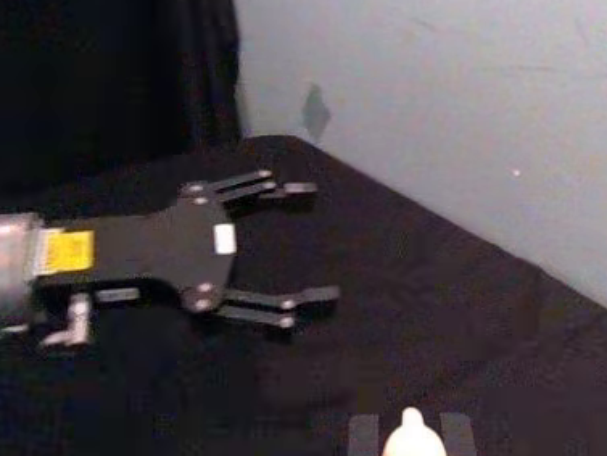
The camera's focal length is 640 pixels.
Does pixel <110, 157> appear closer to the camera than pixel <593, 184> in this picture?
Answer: Nope
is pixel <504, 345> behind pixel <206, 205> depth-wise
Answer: Yep
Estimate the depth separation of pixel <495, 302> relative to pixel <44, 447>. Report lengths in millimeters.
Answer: 78
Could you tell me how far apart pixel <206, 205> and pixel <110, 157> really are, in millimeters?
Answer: 648
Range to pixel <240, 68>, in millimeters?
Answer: 946
